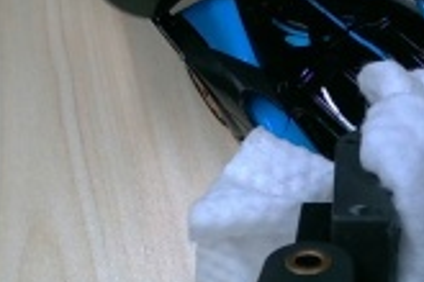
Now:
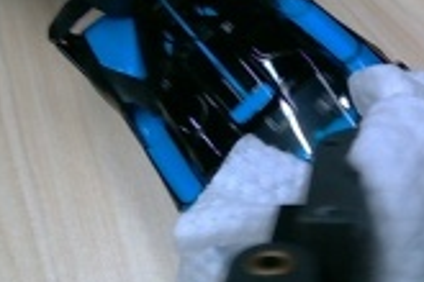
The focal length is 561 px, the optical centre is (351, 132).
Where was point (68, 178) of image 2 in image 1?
[131, 195]
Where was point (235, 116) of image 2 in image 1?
moved
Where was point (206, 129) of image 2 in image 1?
moved
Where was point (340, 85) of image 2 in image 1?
out of view
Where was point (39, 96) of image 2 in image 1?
[103, 98]
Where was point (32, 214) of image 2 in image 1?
[92, 235]
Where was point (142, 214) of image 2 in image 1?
hidden
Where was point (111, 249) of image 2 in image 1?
out of view
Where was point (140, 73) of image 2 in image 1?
moved
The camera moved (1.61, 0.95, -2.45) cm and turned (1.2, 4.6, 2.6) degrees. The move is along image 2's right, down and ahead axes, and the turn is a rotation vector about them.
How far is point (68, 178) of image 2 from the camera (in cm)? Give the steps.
In image 1: (131, 195)
Lens distortion: small
Corrected for the turn = (131, 195) rotated by (-1.2, -4.6, -2.6) degrees = (80, 221)
Disparity in y = 221 - 178 = 43 px
Pixels from centre = 221 - 132 = 89 px
Depth = (focal length × move down - pixels from centre × move ahead) / disparity = (561 × 0.95 - 89 × (-2.45)) / 43 = (532.95 - (-218.05)) / 43 = 751 / 43 = 17.5 cm
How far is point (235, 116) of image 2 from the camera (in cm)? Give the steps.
In image 1: it moved, so can't triangulate
Depth by eye ≈ 14.7 cm
